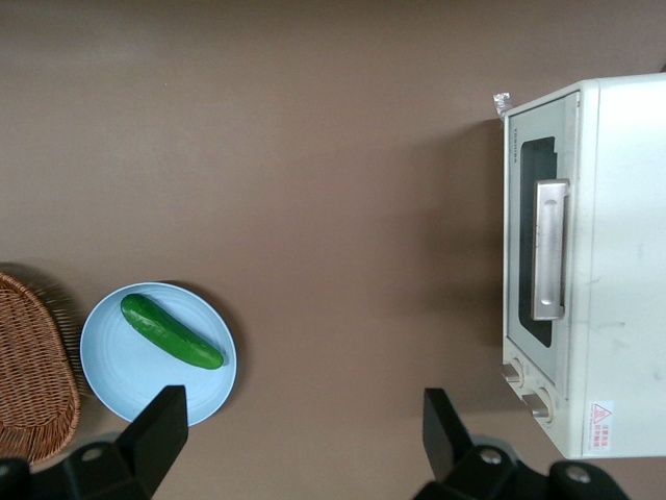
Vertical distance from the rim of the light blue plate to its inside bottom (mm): 18
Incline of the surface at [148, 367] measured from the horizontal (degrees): 1
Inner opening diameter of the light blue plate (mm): 211
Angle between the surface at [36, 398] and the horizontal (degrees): 1
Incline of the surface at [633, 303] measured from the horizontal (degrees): 2
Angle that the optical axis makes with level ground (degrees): 80
